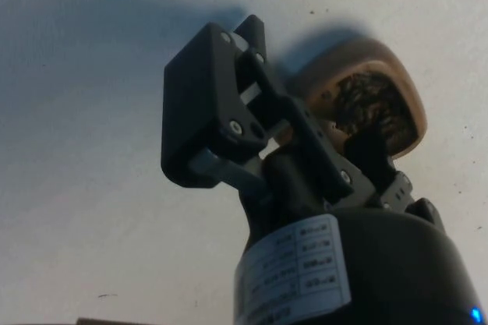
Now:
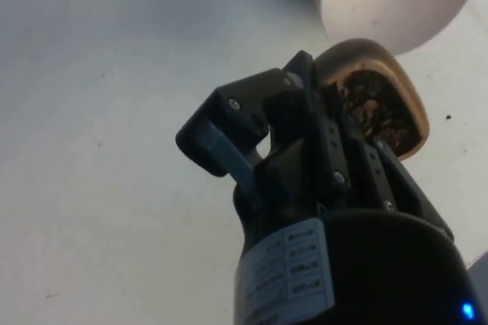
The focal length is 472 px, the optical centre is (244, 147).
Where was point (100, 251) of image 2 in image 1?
[187, 255]
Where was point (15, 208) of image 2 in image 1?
[107, 180]
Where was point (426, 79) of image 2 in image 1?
out of view
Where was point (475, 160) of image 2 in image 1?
out of view
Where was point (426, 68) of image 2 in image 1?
out of view
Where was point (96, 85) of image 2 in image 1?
[295, 27]
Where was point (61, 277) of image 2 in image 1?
[126, 278]
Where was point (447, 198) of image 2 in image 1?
out of view
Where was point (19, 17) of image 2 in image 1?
out of view
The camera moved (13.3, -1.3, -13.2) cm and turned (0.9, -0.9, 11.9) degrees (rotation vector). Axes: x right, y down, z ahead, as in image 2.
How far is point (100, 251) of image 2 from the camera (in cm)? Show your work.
Same point in image 1: (187, 255)
Lens distortion: small
With the camera's turn undone = (187, 255) rotated by (-0.9, 0.9, -11.9) degrees = (219, 271)
Disparity in x = 219 - 100 = 119 px
Pixels from centre = 219 - 244 = -25 px
Depth = (focal length × move right - pixels from centre × move ahead) / disparity = (472 × 13.3 - (-25) × (-13.2)) / 119 = (6277.6 - 330) / 119 = 5947.6 / 119 = 50.0 cm
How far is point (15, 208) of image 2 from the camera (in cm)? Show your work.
Same point in image 1: (107, 180)
Lens distortion: small
With the camera's turn undone = (107, 180) rotated by (-0.9, 0.9, -11.9) degrees = (125, 214)
Disparity in x = 125 - 15 = 110 px
Pixels from centre = 125 - 244 = -119 px
Depth = (focal length × move right - pixels from centre × move ahead) / disparity = (472 × 13.3 - (-119) × (-13.2)) / 110 = (6277.6 - 1570.8) / 110 = 4706.8 / 110 = 42.8 cm
